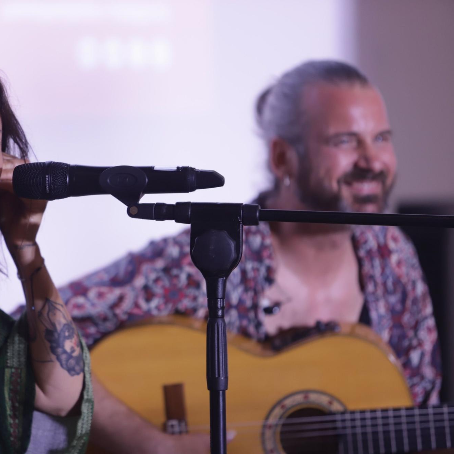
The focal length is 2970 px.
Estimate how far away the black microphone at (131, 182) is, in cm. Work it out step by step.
Opposite edges: (12, 178), (224, 185)
True size parallel to the image plane ≈ 25.8 cm
Size in the image = sqrt((224 - 12)^2 + (185 - 178)^2) = 212 px
Distance from the camera = focal length * true size / size in the image = 2970 * 25.8 / 212 = 361.4 cm
